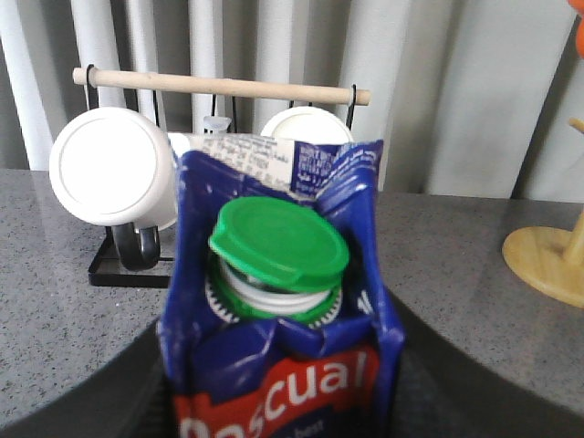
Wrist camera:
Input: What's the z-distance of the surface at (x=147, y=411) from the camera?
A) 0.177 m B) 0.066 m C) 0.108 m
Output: B
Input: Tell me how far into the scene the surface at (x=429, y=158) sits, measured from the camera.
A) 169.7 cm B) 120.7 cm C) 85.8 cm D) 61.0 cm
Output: D
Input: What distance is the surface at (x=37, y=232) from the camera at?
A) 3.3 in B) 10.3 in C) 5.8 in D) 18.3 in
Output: D
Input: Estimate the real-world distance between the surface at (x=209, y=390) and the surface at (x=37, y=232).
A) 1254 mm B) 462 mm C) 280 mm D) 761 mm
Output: B
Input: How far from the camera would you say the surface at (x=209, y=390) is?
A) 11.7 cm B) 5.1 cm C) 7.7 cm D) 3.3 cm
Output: C
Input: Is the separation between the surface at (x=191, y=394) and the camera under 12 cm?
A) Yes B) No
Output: A
